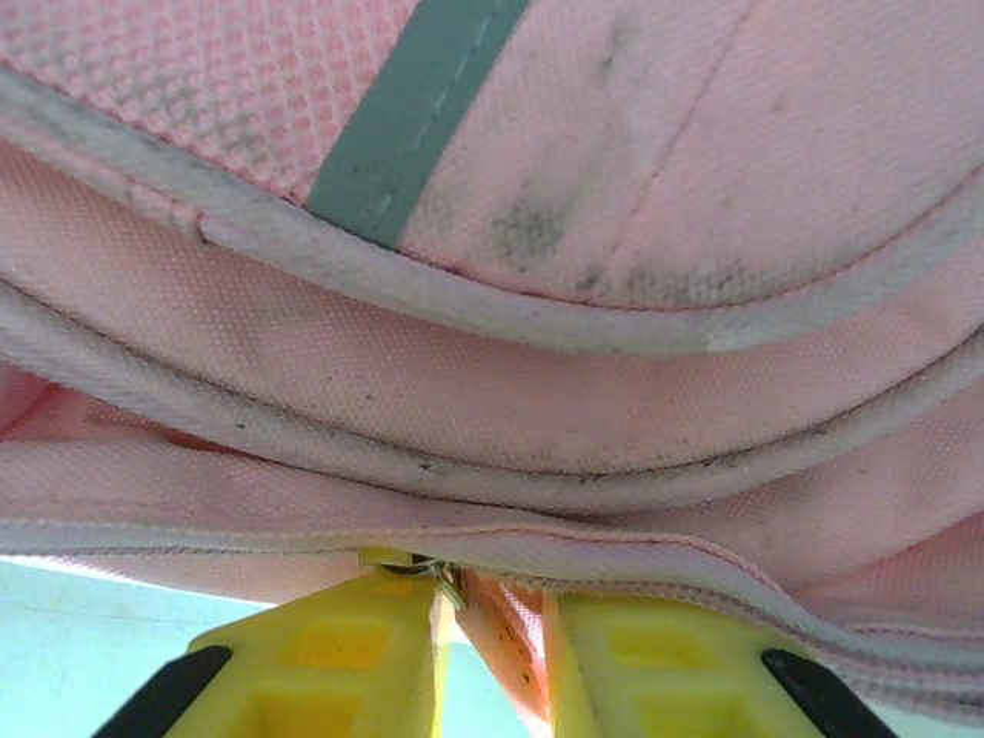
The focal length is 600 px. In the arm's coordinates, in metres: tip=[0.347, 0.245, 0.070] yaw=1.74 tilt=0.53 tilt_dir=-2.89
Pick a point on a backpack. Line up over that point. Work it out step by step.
Backpack: pixel (548, 295)
Spot straight below the gripper: (497, 585)
Offset right in the image ≈ 0.007 m
Offset up in the image ≈ 0.038 m
Image right, in the arm's axes = (cos(yaw), sin(yaw)) = (cos(1.74), sin(1.74)) = (-0.168, 0.986)
Image up, in the arm's axes = (-sin(yaw), cos(yaw)) = (-0.986, -0.168)
Move = offset right × image right + offset up × image up = 0.007 × (-0.168, 0.986) + 0.038 × (-0.986, -0.168) = (-0.039, 0.001) m
New position = tip + move = (0.347, 0.245) + (-0.039, 0.001) = (0.308, 0.246) m
Length of the move = √((-0.039)² + 0.001²) = 0.039 m
Lined up before the move (within 0.02 m)? 0.039 ≥ 0.02, so no
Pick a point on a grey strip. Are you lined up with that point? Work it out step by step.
Grey strip: pixel (374, 176)
Spot straight below the gripper: (497, 585)
Offset right in the image ≈ -0.010 m
Offset up in the image ≈ 0.049 m
Image right, in the arm's axes = (cos(yaw), sin(yaw)) = (cos(1.74), sin(1.74)) = (-0.168, 0.986)
Image up, in the arm's axes = (-sin(yaw), cos(yaw)) = (-0.986, -0.168)
Move = offset right × image right + offset up × image up = -0.010 × (-0.168, 0.986) + 0.049 × (-0.986, -0.168) = (-0.047, -0.018) m
New position = tip + move = (0.347, 0.245) + (-0.047, -0.018) = (0.300, 0.227) m
Length of the move = √((-0.047)² + (-0.018)²) = 0.050 m
Lined up (within 0.02 m)? 0.050 ≥ 0.02, so no
